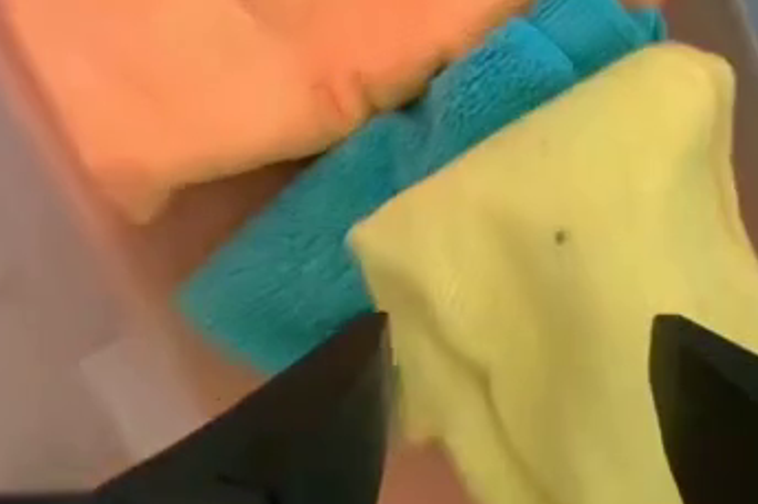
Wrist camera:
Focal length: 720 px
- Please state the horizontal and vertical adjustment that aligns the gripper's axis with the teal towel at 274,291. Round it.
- The sideways and vertical offset from the gripper's axis to the teal towel at 274,291 is 0.06 m to the left and 0.02 m down.
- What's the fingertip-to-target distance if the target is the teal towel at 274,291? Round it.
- I'd put it at 0.09 m.
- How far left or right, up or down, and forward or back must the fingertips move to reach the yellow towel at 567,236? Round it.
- Estimate: 0.01 m to the right, 0.00 m up and 0.05 m forward.
